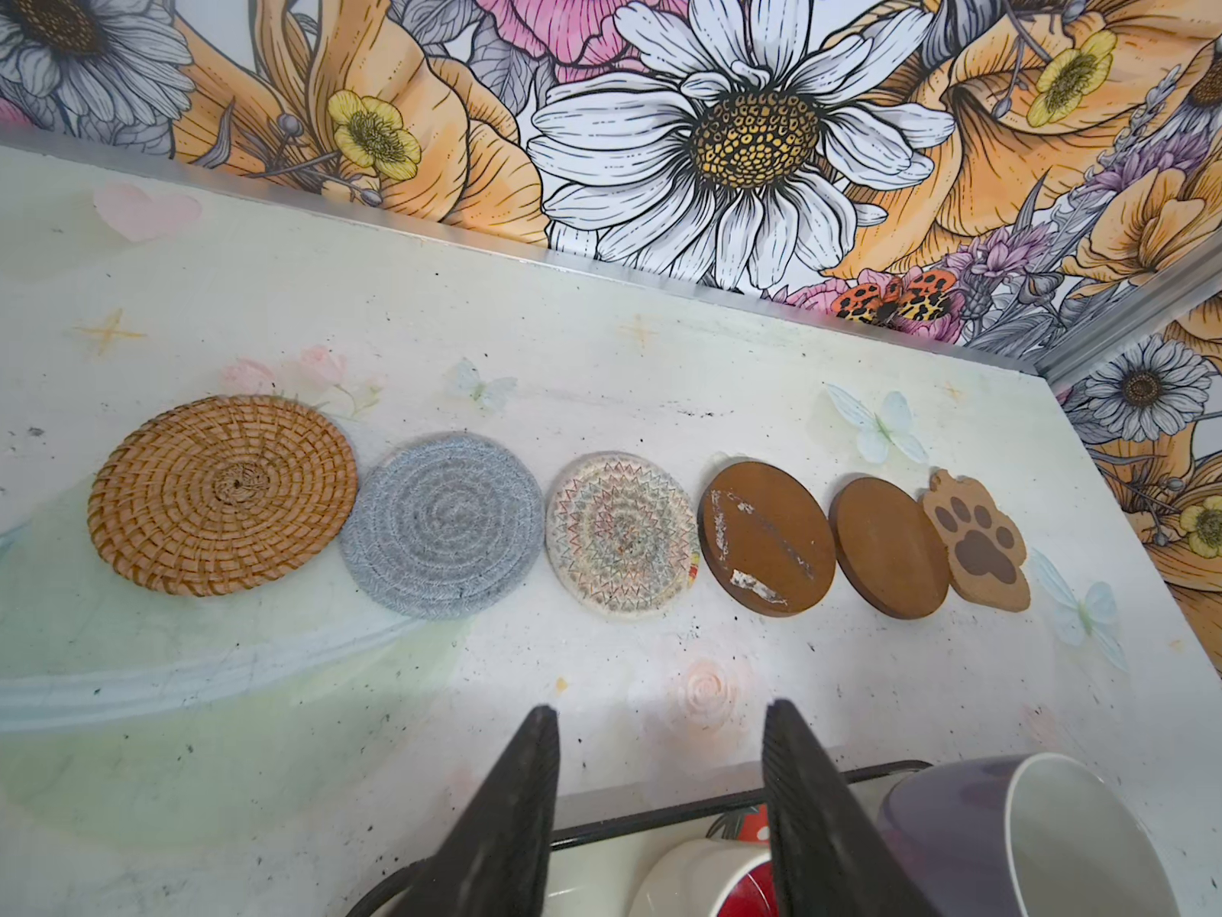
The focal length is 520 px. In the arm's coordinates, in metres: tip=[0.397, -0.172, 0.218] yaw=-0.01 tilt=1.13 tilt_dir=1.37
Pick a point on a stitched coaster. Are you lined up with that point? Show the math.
Stitched coaster: pixel (441, 536)
Spot straight below the gripper: (504, 804)
Error right in the picture ≈ -0.055 m
Error up in the picture ≈ 0.118 m
Picture right, in the arm's axes = (cos(yaw), sin(yaw)) = (cos(-0.01), sin(-0.01)) = (1.000, -0.010)
Picture up, in the arm's axes = (-sin(yaw), cos(yaw)) = (0.010, 1.000)
Move = error right × picture right + error up × picture up = -0.055 × (1.000, -0.010) + 0.118 × (0.010, 1.000) = (-0.054, 0.119) m
New position = tip + move = (0.397, -0.172) + (-0.054, 0.119) = (0.343, -0.053) m
Length of the move = √((-0.054)² + 0.119²) = 0.131 m
Lined up (within 0.02 m)? 0.131 ≥ 0.02, so no
